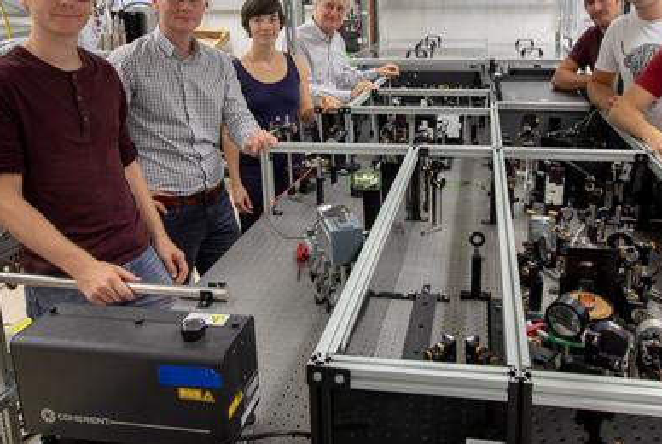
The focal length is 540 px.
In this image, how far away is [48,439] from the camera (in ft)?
3.58

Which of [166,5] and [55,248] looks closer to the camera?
[55,248]

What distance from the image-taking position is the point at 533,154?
5.61ft

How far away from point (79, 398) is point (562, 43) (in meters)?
4.46

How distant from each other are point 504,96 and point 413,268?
1.29 m

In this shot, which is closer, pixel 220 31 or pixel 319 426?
pixel 319 426

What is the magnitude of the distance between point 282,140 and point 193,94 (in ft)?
1.51

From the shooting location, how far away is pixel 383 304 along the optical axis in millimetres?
1427

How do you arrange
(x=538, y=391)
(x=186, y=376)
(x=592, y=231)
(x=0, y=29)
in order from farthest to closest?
(x=0, y=29), (x=592, y=231), (x=186, y=376), (x=538, y=391)

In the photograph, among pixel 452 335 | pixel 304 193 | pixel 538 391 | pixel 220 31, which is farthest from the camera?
pixel 220 31

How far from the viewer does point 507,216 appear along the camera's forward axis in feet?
3.91

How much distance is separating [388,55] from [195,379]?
4004 mm

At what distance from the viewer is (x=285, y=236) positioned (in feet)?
6.02

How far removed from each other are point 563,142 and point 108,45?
227cm

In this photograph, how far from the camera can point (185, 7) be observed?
1687 mm

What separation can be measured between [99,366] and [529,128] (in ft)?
6.10

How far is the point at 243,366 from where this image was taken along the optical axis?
1.01 meters

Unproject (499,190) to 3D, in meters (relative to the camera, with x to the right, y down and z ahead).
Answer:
(0.42, -0.08, 1.30)

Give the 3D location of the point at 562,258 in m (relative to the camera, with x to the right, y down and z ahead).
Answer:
(0.63, 0.09, 1.46)

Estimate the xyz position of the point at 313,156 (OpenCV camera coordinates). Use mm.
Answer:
(-61, -273, 2162)

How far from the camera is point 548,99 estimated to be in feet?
7.67

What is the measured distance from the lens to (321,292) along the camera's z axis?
146 cm

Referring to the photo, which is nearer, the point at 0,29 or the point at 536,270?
the point at 536,270
